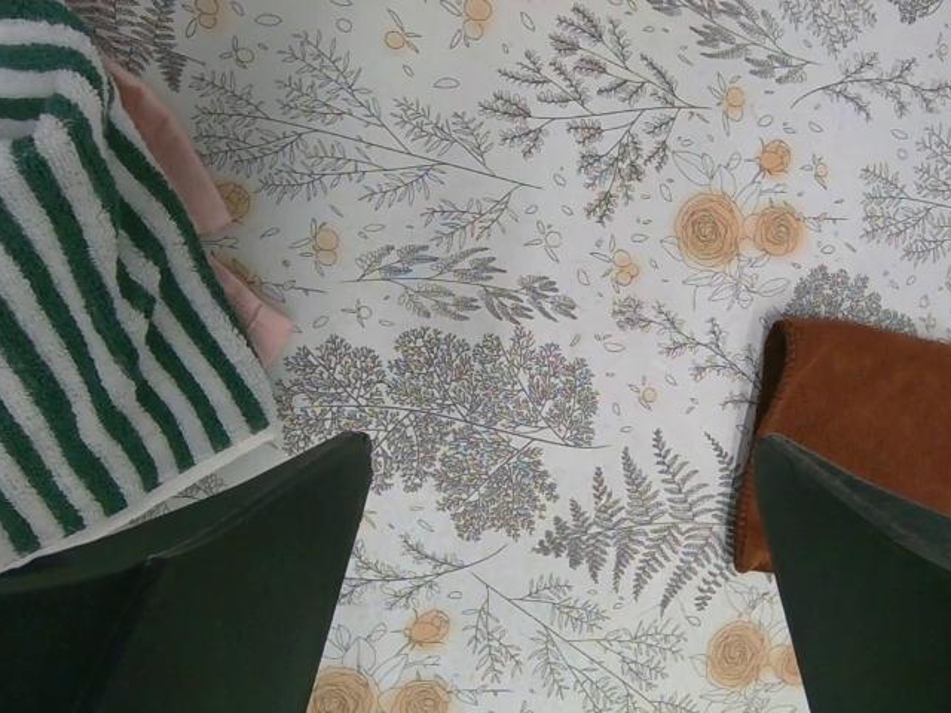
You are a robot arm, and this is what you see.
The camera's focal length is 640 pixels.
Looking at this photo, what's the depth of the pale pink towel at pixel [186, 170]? 26.6 cm.
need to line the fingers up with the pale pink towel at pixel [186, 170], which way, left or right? Left.
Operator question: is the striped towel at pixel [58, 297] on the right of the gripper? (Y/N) N.
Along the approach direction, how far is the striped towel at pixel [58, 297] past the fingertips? 8.2 cm.
